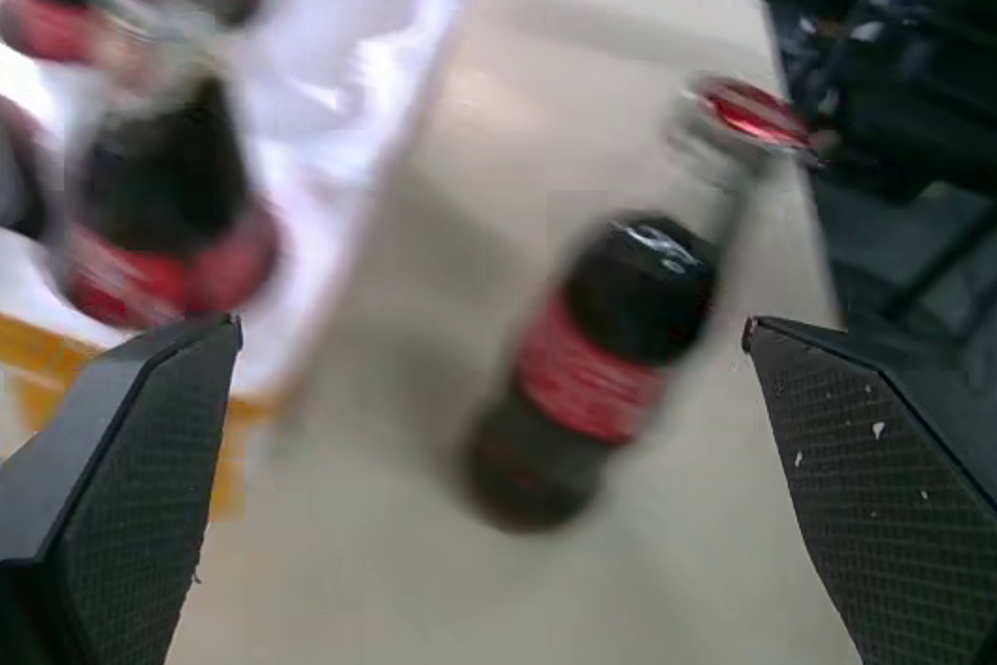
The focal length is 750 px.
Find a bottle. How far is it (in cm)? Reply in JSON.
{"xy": [624, 313], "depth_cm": 19.6}
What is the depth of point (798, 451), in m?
0.09
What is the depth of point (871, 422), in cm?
7.5
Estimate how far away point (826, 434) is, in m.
0.08
